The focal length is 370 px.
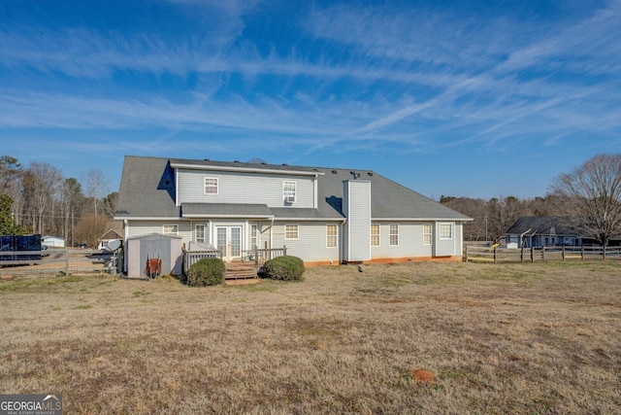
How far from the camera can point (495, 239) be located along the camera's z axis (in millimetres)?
66500

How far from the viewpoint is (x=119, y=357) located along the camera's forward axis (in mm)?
6086

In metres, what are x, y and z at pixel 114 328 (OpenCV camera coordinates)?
(-4.13, 2.55, 7.82)

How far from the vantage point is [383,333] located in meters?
7.52

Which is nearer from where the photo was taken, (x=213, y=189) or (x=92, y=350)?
(x=92, y=350)

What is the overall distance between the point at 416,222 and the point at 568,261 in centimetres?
1128

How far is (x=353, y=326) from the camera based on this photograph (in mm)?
8148

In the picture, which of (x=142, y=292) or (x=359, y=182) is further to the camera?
(x=359, y=182)

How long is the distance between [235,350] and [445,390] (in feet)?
11.4

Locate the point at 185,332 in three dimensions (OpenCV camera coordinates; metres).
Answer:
(-2.55, 2.56, 7.59)

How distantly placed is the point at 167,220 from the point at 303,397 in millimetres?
15211

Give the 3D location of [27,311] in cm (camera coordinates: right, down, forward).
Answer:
(-742, 272, 975)

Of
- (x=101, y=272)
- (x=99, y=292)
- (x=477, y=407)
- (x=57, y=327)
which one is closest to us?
(x=477, y=407)

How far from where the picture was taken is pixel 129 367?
563cm

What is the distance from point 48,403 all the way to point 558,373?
692 cm

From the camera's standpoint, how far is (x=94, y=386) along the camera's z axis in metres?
4.98

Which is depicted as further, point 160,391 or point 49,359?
point 49,359

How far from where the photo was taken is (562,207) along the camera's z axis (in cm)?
4412

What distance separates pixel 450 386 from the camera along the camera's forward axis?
16.5ft

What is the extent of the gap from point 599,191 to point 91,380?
50.3 metres

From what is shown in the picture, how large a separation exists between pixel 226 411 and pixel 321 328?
3759 millimetres

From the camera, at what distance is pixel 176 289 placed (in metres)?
13.7

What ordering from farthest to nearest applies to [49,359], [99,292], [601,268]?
[601,268], [99,292], [49,359]
